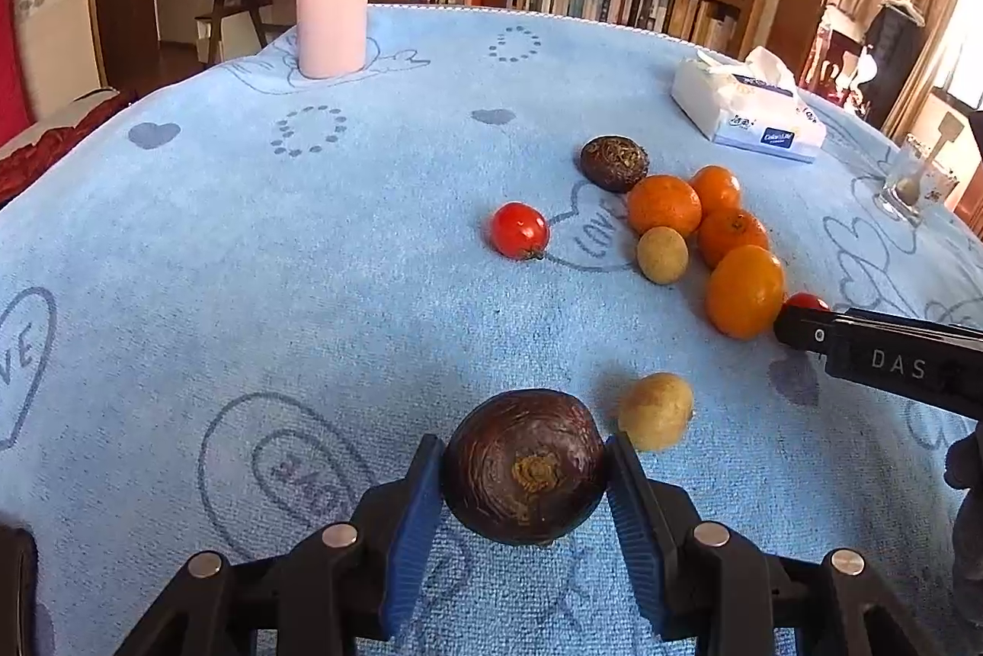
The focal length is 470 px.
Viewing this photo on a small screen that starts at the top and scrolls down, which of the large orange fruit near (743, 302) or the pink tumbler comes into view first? The pink tumbler.
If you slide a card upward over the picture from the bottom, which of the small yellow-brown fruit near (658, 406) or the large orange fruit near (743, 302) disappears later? The large orange fruit.
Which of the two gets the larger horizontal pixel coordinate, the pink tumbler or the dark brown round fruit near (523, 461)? The dark brown round fruit.
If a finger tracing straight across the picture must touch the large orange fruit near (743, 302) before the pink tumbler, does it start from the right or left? Right.
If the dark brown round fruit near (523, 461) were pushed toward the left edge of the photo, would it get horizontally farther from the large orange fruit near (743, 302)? Yes.
